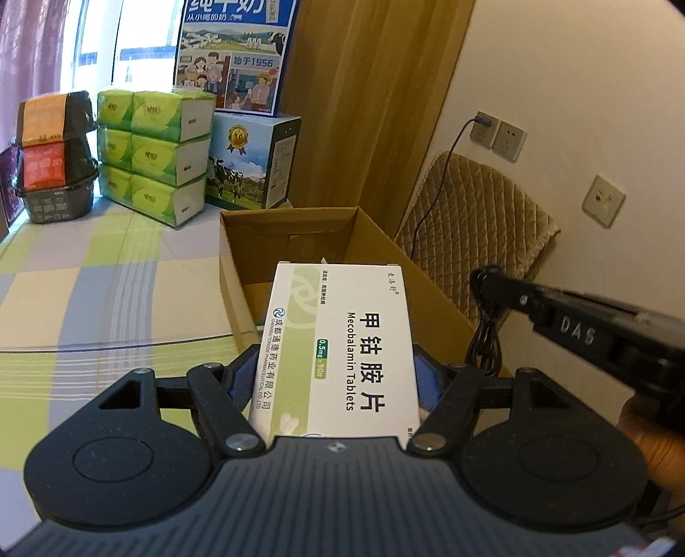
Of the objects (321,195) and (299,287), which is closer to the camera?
(299,287)

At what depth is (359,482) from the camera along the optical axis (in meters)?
0.050

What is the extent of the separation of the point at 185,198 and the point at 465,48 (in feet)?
2.863

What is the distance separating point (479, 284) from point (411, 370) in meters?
0.105

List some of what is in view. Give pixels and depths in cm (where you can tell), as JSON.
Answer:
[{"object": "tablet box", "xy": [343, 343], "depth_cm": 14.1}, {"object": "cardboard box", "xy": [377, 257]}]

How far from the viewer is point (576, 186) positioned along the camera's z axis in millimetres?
549

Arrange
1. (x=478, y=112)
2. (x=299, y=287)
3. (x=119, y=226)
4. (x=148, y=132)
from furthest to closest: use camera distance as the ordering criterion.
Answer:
(x=478, y=112), (x=119, y=226), (x=148, y=132), (x=299, y=287)

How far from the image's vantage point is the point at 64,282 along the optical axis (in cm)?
37.5

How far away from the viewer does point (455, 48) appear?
2.392 ft

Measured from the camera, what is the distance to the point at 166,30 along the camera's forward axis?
109.9cm

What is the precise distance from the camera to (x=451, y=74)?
787 millimetres

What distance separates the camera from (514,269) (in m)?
0.650

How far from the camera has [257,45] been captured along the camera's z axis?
0.472 metres

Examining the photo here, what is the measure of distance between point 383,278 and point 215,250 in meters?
0.438

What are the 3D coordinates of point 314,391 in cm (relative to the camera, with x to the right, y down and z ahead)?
(-0.9, 4.8, 12.4)

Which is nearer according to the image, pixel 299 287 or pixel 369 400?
pixel 369 400

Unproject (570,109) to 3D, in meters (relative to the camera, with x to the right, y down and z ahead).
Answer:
(0.536, -0.375, 0.515)

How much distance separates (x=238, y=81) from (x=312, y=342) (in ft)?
1.882
